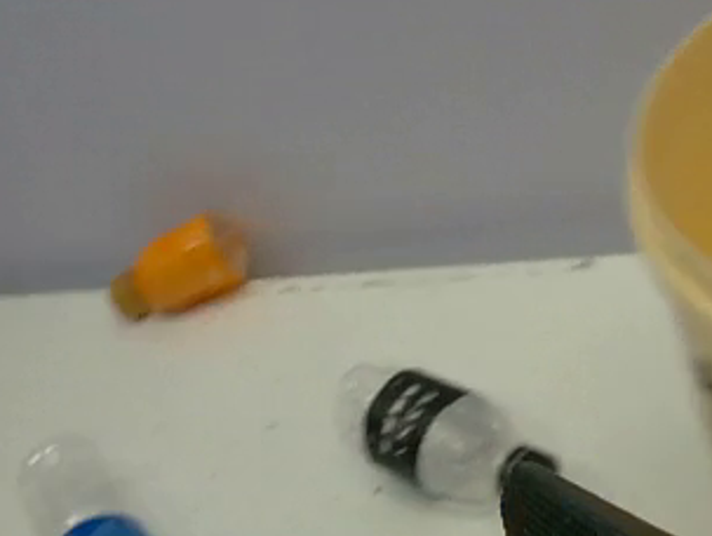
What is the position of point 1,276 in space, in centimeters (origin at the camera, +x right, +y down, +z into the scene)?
(-37.8, 0.8, 95.4)

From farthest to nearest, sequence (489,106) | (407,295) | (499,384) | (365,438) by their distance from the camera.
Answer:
(407,295) → (489,106) → (499,384) → (365,438)

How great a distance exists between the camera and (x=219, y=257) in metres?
0.75

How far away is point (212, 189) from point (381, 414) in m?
0.32

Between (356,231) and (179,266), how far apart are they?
0.478 feet

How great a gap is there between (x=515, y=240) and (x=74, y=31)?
0.37 m

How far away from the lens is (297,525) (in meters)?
0.55

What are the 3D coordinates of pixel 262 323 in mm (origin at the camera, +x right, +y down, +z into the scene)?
(-75, 44, 730)

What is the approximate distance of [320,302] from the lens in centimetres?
72.5

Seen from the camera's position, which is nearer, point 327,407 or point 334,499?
point 334,499

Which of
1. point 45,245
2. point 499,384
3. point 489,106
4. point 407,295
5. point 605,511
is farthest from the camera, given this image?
point 45,245

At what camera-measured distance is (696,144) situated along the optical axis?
1.120 feet

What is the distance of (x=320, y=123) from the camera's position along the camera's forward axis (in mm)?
691

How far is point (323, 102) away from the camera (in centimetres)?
67.9

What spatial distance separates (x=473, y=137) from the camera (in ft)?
2.16

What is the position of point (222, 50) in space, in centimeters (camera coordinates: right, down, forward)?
(-9.8, -15.6, 67.8)

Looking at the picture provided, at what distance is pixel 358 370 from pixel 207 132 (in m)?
0.27

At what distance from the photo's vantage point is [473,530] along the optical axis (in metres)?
0.51

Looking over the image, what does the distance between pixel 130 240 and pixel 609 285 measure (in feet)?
1.42

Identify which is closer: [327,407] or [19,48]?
[327,407]

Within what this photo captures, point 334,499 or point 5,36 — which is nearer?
point 334,499

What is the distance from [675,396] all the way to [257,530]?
25.6 centimetres

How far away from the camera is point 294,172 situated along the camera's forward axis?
73.0 centimetres
